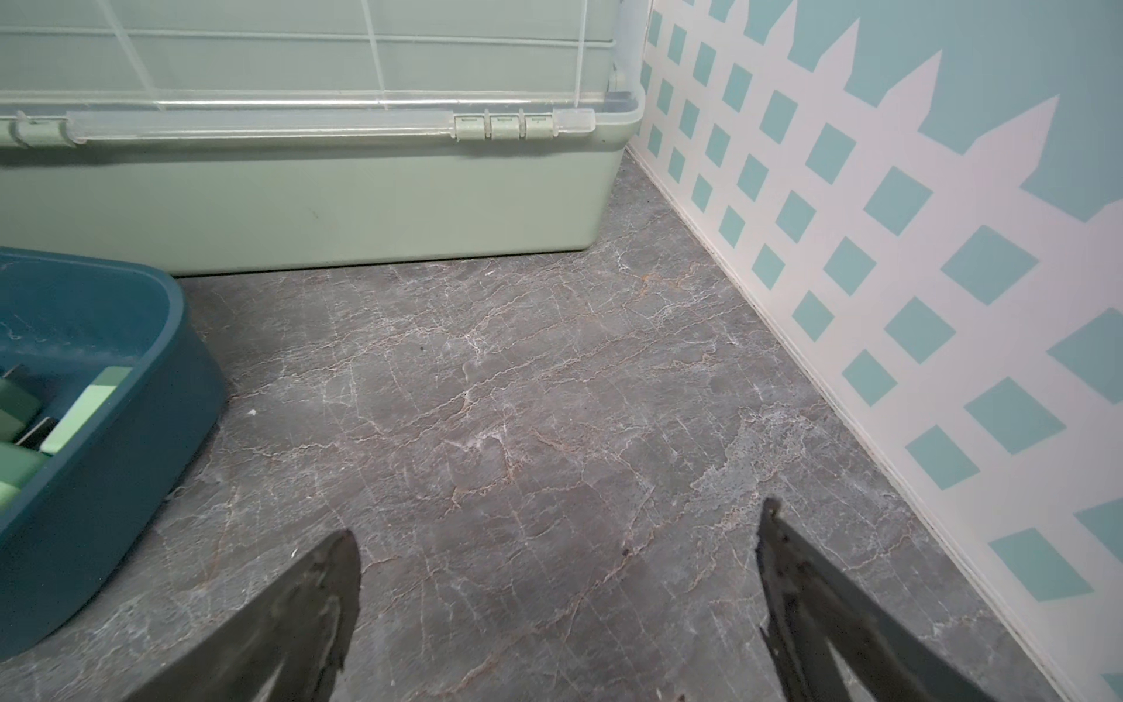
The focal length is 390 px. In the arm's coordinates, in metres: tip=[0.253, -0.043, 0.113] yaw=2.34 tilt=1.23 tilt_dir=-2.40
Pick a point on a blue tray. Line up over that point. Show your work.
Blue tray: at (88, 313)
Where the gripper would land: (540, 647)
Offset right in the image ≈ -0.257 m
Offset up in the image ≈ 0.132 m
Image right, in the arm's axes = (cos(yaw), sin(yaw)) = (cos(2.34), sin(2.34)) = (-0.696, 0.718)
Image up, in the arm's axes = (-sin(yaw), cos(yaw)) = (-0.718, -0.696)
Move = offset right * image right + offset up * image up = -0.257 * (-0.696, 0.718) + 0.132 * (-0.718, -0.696) = (0.084, -0.276) m
Target = tip + move = (0.253, -0.043) + (0.084, -0.276) = (0.337, -0.319) m
Length of the move = sqrt(0.084^2 + (-0.276)^2) = 0.288 m
Lined up before the move (within 0.02 m)? 0.288 >= 0.02, so no
